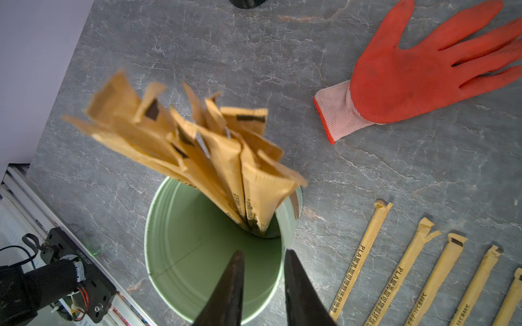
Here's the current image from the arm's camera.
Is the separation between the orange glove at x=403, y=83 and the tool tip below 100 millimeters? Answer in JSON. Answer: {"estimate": false}
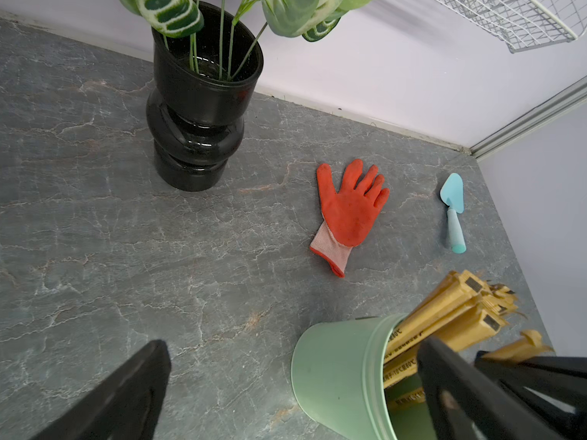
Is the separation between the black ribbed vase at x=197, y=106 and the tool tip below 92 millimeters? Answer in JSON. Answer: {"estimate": false}
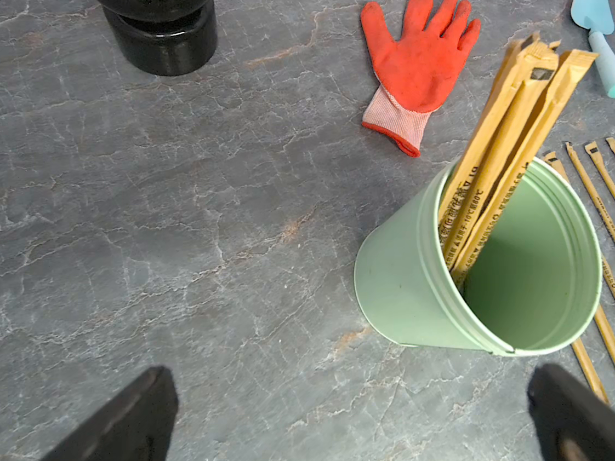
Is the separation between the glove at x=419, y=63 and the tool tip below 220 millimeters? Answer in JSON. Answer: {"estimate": false}
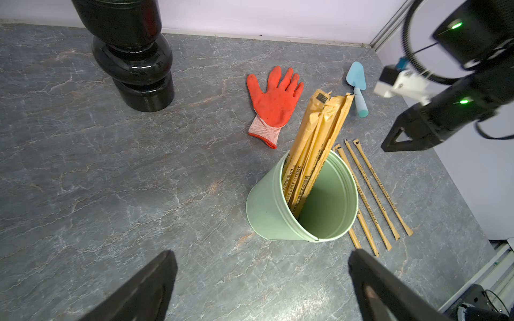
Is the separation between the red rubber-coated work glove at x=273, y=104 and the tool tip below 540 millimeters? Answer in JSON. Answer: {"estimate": true}
